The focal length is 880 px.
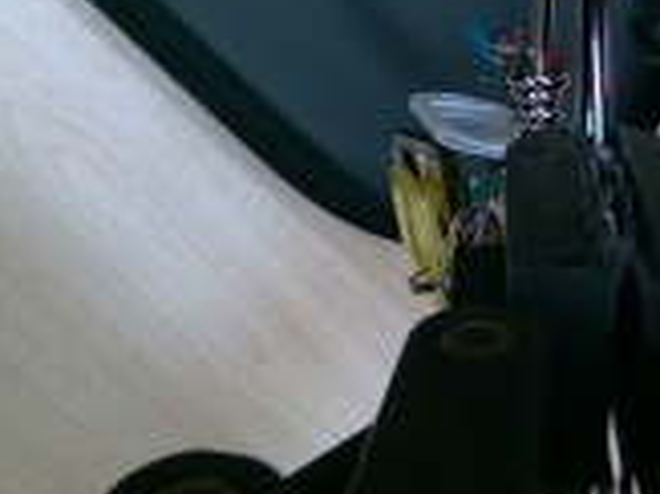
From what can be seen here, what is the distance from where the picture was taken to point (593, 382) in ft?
0.26

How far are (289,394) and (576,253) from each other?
270 millimetres

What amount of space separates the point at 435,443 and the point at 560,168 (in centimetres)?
5.7

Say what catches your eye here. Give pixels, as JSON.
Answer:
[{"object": "yellow tag", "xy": [419, 204]}, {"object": "clear tag", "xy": [463, 119]}]

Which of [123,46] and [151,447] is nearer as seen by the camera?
[123,46]

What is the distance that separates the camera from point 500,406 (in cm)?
6.6

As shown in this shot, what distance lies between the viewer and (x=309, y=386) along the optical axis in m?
0.34

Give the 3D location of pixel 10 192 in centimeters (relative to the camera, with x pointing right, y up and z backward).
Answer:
(-10.8, 2.0, -33.6)

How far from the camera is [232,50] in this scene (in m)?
0.31

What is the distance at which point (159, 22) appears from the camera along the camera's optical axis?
12.36 inches

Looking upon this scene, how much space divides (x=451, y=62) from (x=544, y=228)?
0.23 metres

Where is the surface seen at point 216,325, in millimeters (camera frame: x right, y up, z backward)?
(-39, -28, -341)

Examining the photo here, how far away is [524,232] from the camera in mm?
88

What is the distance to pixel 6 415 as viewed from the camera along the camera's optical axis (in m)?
0.36

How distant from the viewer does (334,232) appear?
0.33 metres

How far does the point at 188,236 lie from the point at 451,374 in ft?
0.89

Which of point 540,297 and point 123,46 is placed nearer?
point 540,297
